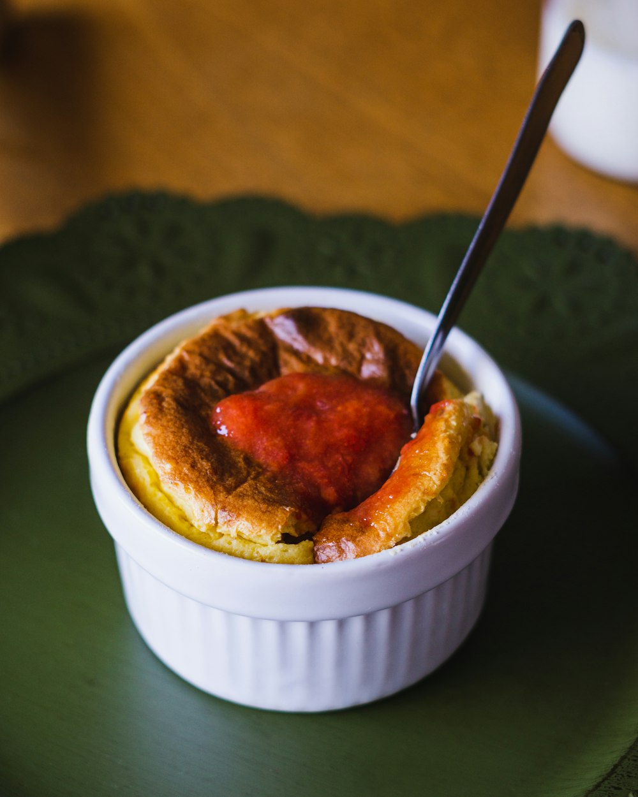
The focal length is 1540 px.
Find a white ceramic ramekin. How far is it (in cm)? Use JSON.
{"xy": [302, 603], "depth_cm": 30.3}
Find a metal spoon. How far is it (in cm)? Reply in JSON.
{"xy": [499, 201], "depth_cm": 33.0}
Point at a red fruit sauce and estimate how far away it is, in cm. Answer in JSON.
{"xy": [318, 435], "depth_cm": 32.4}
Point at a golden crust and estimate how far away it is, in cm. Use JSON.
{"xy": [255, 496], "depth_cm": 31.2}
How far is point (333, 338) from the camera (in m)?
0.350
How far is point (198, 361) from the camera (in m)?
0.342
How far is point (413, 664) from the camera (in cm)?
32.9
